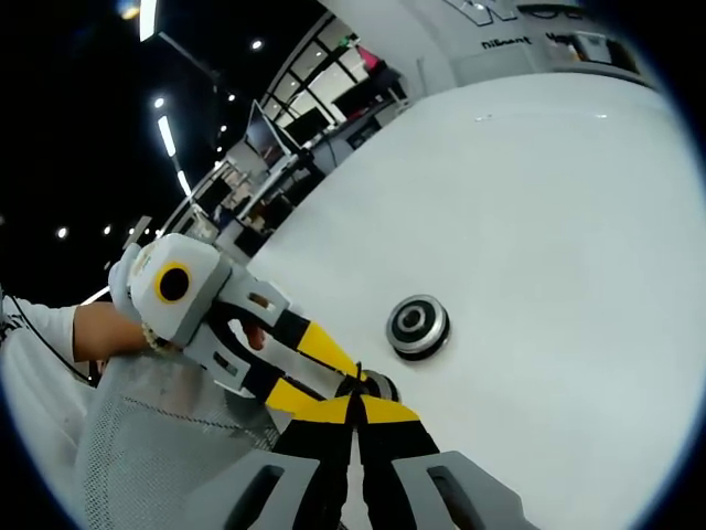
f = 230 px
Q1. Where along the depth axis is the held wheel at (383, 387), counting from the camera? No need to be exact. Say it as you would aloud.
A1. thirteen centimetres

Q2. Where along the depth axis is pixel (264, 209), counting from the camera? No need to be exact. Say it as you would aloud.
A2. two hundred ninety-nine centimetres

Q3. Where along the depth axis is pixel (439, 377), counting from the camera? No need to be exact. Say it as you would aloud.
A3. thirteen centimetres

